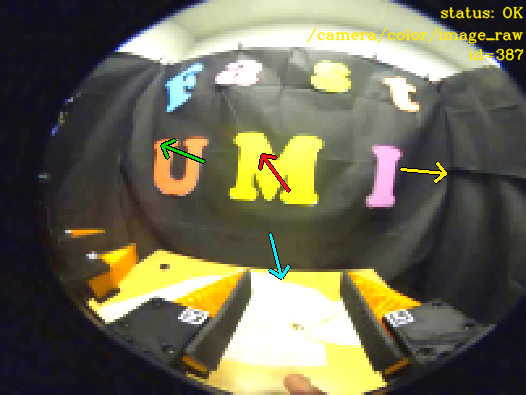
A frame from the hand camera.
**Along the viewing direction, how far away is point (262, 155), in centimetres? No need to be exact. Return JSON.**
{"estimate_cm": 93}

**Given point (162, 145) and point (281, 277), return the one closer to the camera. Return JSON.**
{"estimate": "point (281, 277)"}

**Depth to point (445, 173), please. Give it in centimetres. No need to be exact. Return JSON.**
{"estimate_cm": 67}

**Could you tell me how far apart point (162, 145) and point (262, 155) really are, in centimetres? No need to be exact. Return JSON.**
{"estimate_cm": 76}

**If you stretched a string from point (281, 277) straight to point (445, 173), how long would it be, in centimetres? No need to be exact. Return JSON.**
{"estimate_cm": 129}

